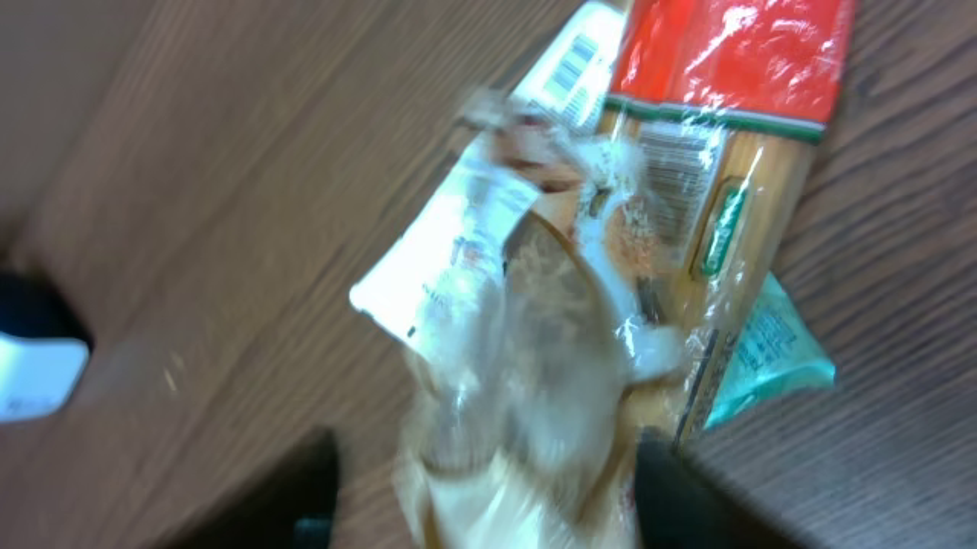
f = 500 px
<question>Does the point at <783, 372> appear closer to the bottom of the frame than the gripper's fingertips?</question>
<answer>No.</answer>
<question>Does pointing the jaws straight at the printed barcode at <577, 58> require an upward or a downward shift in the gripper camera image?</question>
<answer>Up, toward the printed barcode at <577, 58>.</answer>
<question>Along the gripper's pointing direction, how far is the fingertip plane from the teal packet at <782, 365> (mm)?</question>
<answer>The teal packet at <782, 365>: 85 millimetres.</answer>
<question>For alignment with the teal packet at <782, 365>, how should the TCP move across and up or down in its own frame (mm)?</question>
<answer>It's 113 millimetres to the right and 39 millimetres down in the gripper's frame.</answer>
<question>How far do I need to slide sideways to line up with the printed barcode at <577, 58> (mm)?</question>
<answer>It comes to 37 millimetres to the right.</answer>
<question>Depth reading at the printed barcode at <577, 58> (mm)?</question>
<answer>201 millimetres, roughly.</answer>
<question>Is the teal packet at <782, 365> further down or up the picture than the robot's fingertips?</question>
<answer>In the picture, the teal packet at <782, 365> appears further up.</answer>
